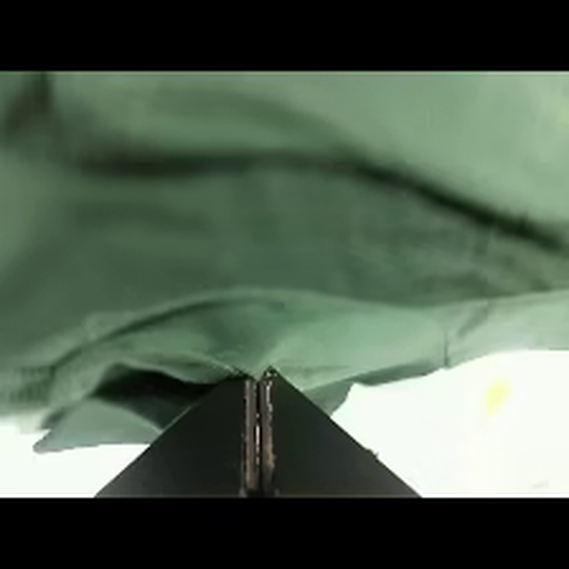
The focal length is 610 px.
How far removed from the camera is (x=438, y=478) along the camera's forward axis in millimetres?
482

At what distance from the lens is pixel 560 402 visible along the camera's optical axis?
0.557 m

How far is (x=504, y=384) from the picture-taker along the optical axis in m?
0.490

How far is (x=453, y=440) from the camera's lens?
1.562ft

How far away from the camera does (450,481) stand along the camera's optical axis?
1.623ft

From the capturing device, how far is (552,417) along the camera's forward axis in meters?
0.561

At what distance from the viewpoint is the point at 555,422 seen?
0.569 metres

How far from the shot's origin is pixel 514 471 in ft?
1.823

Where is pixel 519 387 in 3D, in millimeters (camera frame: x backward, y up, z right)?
(-506, -77, 211)

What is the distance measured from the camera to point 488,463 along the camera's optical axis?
52.3 centimetres
